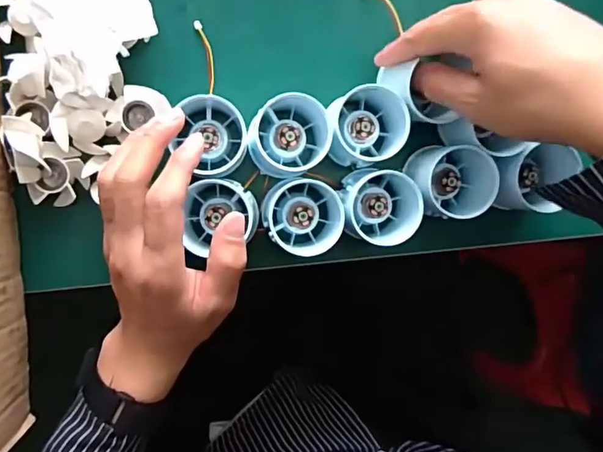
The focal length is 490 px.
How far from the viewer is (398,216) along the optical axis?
1.260 feet

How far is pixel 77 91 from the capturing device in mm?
316

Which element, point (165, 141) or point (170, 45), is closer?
point (165, 141)

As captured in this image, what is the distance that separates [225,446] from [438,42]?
43.1 centimetres

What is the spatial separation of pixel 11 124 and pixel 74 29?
7.2 centimetres

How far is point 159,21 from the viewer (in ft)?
1.144

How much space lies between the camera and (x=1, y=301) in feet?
1.054

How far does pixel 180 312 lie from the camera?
30.5cm

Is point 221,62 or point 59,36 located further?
point 221,62

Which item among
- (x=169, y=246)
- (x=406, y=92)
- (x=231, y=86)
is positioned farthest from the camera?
(x=231, y=86)

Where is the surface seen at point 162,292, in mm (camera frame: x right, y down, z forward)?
(-83, 39, 292)

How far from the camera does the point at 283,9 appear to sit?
1.216 ft

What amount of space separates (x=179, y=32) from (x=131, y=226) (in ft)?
0.504

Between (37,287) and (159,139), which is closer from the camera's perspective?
(159,139)

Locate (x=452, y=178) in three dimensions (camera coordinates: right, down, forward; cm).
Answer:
(11.0, -3.4, 36.1)

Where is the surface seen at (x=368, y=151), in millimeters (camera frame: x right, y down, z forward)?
(51, -56, 375)

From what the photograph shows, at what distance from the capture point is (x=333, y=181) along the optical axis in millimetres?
378

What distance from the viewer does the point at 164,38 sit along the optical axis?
35.1cm

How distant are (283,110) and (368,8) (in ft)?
0.341

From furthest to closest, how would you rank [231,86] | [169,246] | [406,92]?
[231,86], [406,92], [169,246]

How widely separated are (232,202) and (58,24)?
0.158 meters

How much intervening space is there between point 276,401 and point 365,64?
0.360 metres

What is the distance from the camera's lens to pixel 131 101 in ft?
1.113
